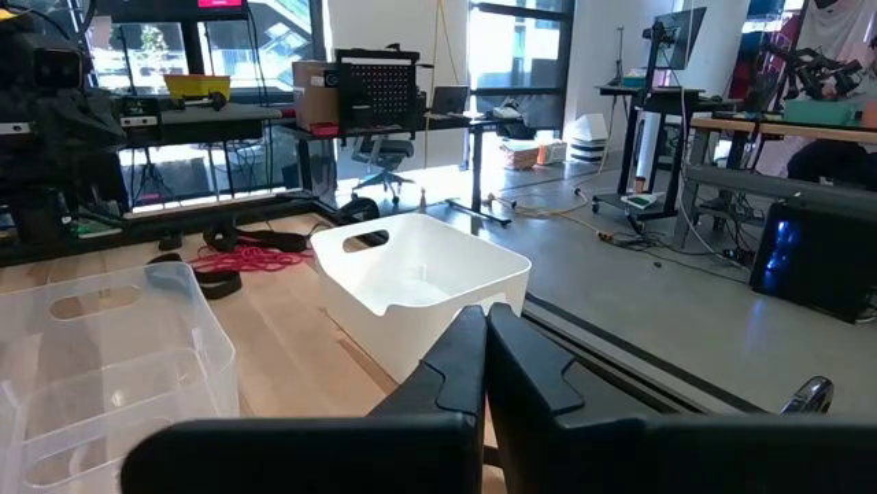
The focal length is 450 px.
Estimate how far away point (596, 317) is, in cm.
218.9
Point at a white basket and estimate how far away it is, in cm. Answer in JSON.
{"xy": [400, 286], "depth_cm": 51.4}
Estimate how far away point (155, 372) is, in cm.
36.9
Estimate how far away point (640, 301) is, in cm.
233.9
